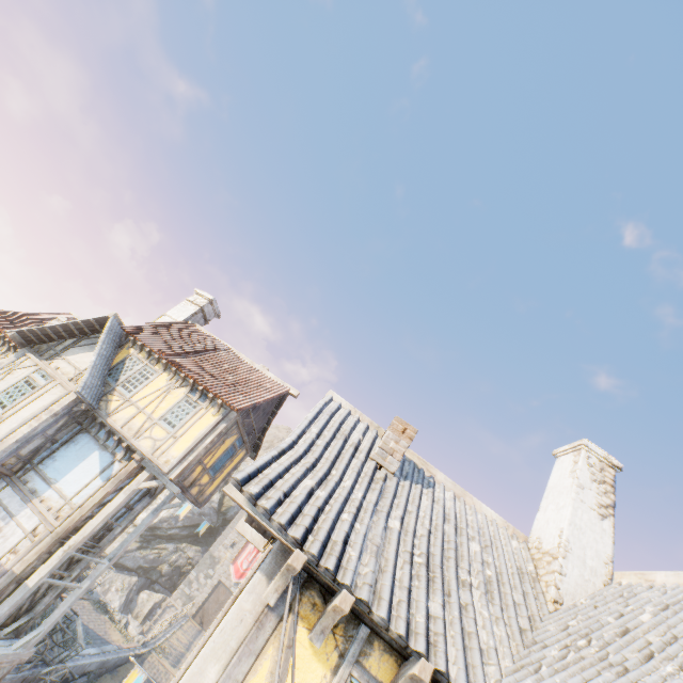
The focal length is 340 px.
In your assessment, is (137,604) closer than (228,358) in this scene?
No

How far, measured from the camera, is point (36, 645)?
11977 millimetres

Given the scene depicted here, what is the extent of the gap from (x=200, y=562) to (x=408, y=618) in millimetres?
44325

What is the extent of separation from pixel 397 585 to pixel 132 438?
11.3 meters

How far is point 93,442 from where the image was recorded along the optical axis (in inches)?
492

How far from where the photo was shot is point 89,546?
12492mm

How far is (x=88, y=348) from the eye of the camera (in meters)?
14.2

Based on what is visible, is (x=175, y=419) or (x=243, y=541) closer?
(x=175, y=419)

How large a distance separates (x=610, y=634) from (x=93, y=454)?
1462 cm

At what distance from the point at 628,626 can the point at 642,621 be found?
9.3 inches

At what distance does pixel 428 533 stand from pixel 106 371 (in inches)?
534

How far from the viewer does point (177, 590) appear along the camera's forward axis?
3681 centimetres

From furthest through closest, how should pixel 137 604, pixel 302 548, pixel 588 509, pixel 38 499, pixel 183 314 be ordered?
pixel 137 604
pixel 183 314
pixel 38 499
pixel 588 509
pixel 302 548

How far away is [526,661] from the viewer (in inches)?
162

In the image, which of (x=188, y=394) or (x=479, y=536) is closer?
(x=479, y=536)

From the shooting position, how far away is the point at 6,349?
15.2 meters

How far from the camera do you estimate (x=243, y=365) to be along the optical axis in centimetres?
1645

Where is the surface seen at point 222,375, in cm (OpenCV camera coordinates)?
(-520, 147, 1491)

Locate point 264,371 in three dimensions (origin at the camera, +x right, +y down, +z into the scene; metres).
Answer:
(-3.77, 1.48, 16.66)

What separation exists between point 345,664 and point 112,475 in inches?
449

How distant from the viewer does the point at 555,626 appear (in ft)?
16.0

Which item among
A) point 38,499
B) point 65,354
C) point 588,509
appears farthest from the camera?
point 65,354

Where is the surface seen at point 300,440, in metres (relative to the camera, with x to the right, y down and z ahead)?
(-0.68, 1.65, 5.69)
